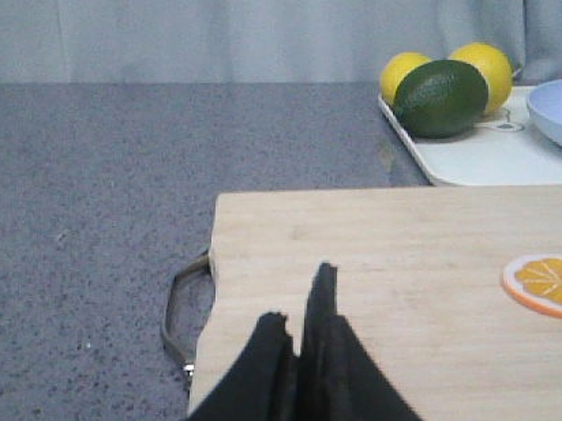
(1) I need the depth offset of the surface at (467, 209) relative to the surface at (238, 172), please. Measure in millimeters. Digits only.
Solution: -107
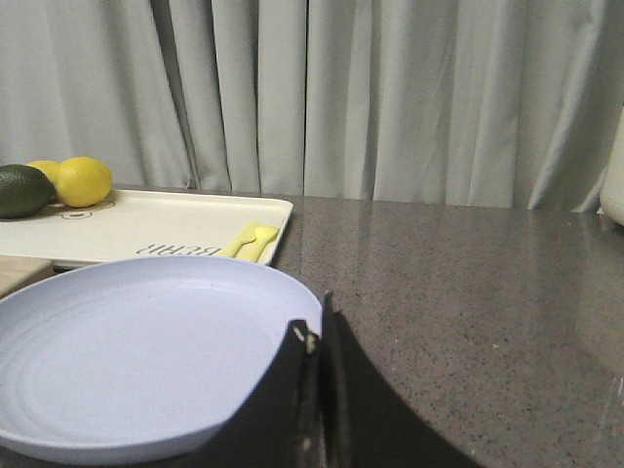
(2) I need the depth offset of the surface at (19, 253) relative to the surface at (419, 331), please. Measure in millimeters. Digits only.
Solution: 117
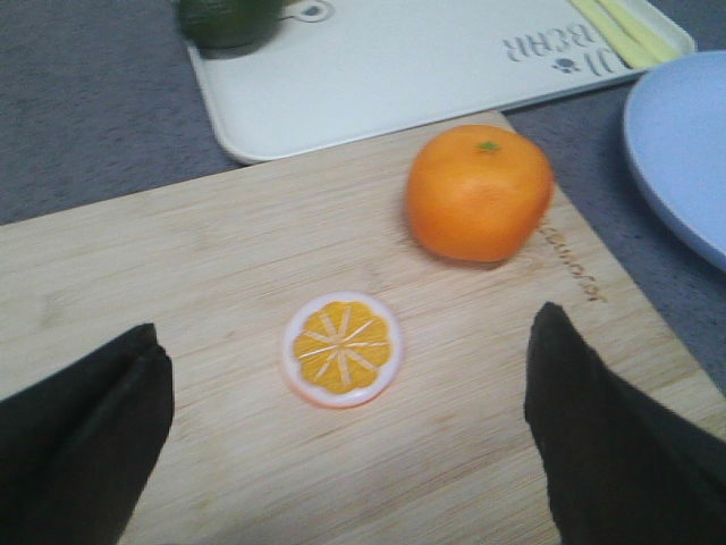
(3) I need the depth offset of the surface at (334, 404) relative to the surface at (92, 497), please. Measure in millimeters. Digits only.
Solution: 167
